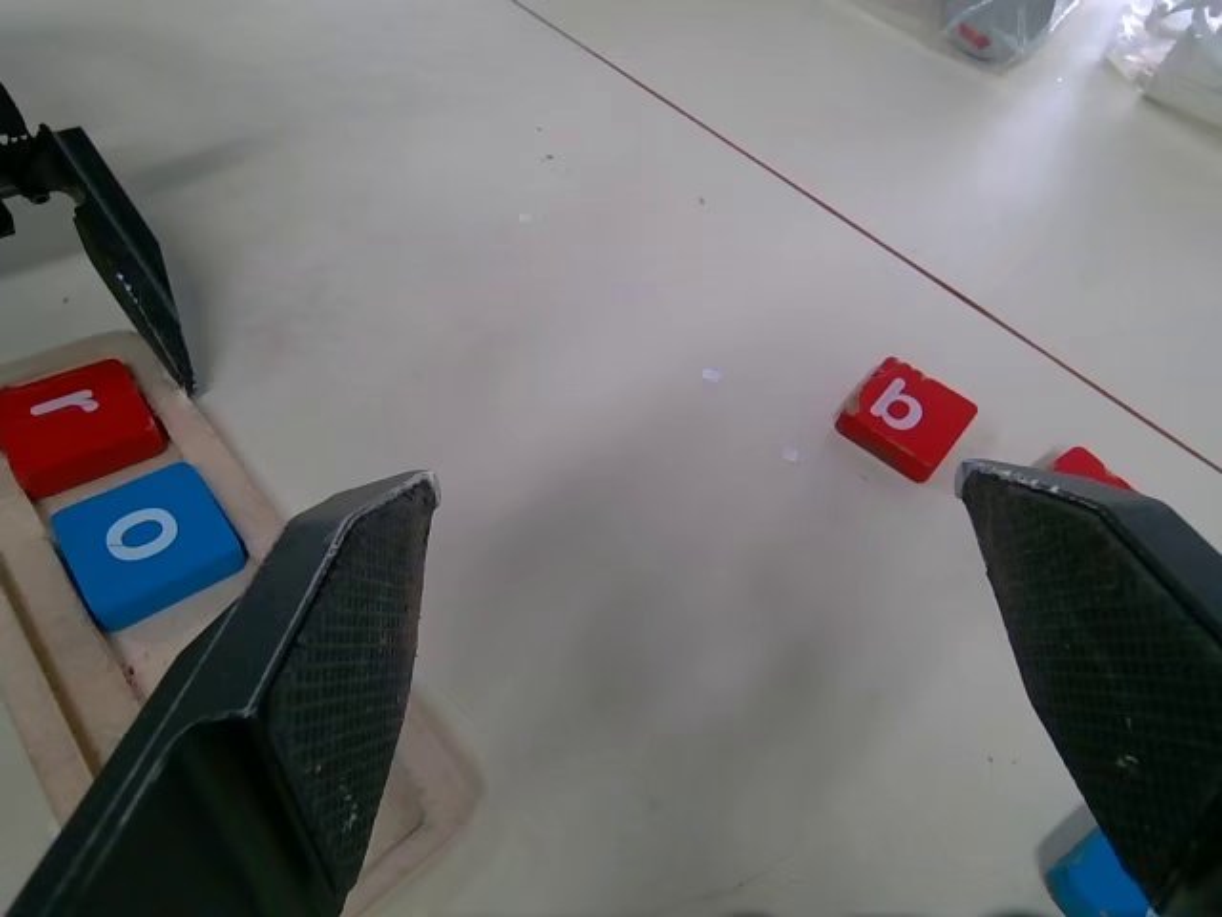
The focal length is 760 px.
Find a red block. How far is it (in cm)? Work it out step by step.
Location: (902, 415)
Endpoints: (859, 388), (949, 446)
Apparent size = √((949 − 859)² + (446 − 388)²) = 107 px
Physical size ≈ 3.0 cm
Distance = focal length × physical size ÷ apparent size = 760 × 3.0 ÷ 107 = 21.3 cm
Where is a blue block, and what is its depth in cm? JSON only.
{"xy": [146, 543], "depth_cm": 17.0}
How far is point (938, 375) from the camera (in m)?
0.244
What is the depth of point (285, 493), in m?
0.193
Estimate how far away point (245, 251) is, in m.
0.243
